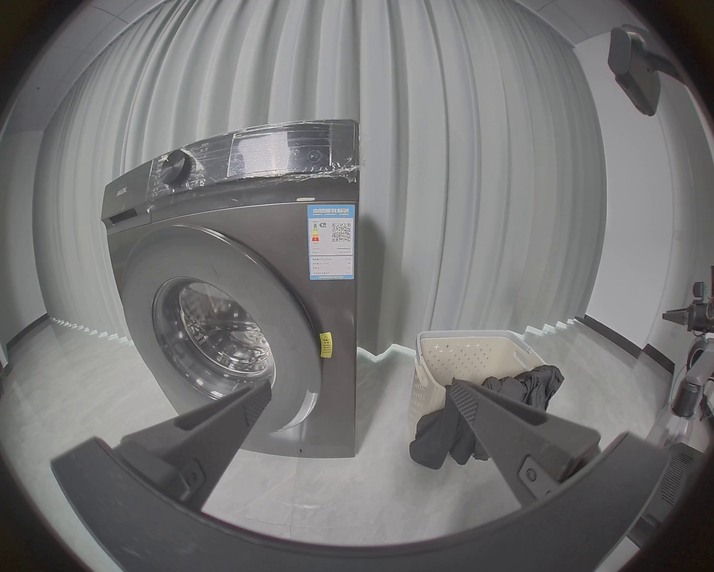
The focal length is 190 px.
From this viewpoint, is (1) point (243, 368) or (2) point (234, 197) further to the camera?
(1) point (243, 368)

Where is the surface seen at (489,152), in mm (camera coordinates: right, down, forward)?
(667, -669, 732)

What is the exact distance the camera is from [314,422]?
1.331ft

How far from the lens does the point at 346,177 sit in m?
0.238

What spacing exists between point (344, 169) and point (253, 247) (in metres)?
0.172

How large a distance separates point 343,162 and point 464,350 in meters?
0.679

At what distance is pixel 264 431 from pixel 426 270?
84.9 cm

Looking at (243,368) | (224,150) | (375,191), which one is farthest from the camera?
(375,191)

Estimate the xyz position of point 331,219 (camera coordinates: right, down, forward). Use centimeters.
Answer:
(-3.6, -9.3, 26.3)

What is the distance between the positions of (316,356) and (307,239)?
0.580 ft

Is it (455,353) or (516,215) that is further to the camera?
(516,215)

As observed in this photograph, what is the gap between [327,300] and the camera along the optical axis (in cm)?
30.3

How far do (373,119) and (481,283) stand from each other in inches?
37.54

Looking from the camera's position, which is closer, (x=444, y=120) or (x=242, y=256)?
(x=242, y=256)

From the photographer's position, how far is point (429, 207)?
0.786 metres

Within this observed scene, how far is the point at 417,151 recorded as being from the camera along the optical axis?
0.735 metres

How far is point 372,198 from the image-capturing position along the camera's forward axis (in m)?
0.775

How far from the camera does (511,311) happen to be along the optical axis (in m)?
0.968

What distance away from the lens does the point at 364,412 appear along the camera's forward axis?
0.673m

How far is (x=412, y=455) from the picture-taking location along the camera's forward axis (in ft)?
1.333

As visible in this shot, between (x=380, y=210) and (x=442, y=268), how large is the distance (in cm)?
43.5

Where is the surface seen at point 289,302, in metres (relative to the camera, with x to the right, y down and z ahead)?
(-0.092, 0.023, 0.258)

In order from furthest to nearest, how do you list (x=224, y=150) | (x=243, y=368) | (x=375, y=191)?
(x=375, y=191) → (x=243, y=368) → (x=224, y=150)
